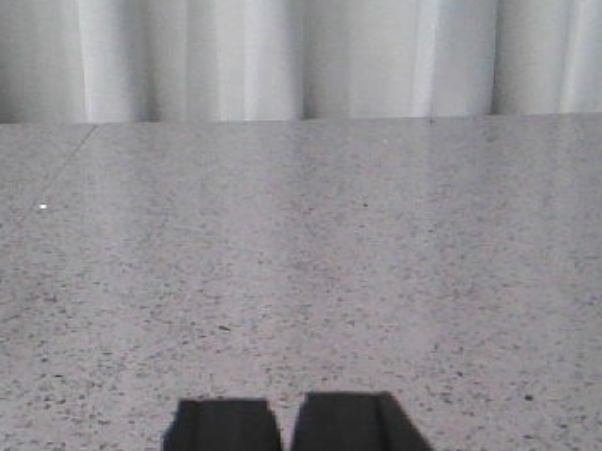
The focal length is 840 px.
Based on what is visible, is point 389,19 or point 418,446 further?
point 389,19

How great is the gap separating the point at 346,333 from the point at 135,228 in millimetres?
165

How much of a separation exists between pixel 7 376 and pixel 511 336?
20.3 cm

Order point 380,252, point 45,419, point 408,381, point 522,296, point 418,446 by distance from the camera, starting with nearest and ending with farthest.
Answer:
point 418,446 → point 45,419 → point 408,381 → point 522,296 → point 380,252

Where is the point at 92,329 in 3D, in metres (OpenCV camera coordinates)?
(-0.090, 0.045, 0.361)

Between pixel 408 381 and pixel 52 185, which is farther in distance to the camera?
pixel 52 185

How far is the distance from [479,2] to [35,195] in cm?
38.2

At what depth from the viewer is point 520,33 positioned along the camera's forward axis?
0.709 metres

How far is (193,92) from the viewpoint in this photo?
710 mm

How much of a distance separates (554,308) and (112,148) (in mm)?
360

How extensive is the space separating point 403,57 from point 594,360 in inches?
16.26

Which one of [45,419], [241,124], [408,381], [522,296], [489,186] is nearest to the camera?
[45,419]

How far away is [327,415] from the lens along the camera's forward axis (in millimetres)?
105

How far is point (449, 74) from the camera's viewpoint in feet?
2.295

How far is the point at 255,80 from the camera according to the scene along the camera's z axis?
0.691m

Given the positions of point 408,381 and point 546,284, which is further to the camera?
point 546,284

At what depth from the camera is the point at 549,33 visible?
704 millimetres

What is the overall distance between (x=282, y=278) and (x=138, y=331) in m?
0.081

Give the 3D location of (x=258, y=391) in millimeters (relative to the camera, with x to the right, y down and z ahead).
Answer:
(-16, 62, 316)

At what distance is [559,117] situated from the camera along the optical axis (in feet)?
2.271

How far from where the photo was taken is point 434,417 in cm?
30.0

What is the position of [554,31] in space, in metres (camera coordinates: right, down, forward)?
(0.206, -0.158, 0.704)

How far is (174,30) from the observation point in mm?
690
